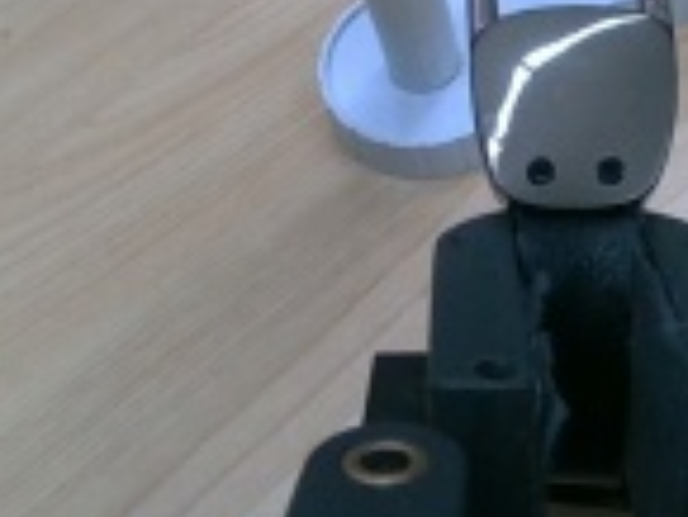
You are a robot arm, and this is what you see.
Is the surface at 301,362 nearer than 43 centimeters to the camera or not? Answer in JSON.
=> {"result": true}
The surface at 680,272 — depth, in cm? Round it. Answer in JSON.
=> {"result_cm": 9}
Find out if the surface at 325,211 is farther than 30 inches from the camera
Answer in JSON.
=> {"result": false}
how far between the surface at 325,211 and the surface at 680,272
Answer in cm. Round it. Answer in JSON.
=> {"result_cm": 19}
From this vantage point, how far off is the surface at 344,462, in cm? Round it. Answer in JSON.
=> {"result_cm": 7}
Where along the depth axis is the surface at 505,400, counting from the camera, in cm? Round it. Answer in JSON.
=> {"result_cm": 8}
